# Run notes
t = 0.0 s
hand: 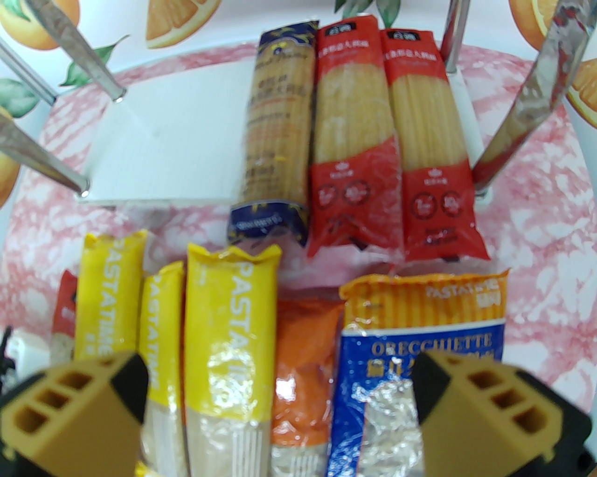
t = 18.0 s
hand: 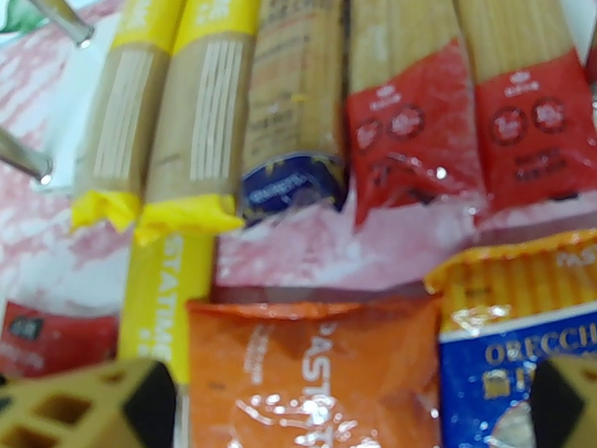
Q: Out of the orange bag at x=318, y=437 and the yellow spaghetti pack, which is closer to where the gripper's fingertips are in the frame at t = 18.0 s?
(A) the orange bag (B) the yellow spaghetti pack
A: (A)
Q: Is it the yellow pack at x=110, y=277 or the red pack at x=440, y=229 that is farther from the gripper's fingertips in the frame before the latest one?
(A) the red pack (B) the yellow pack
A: (B)
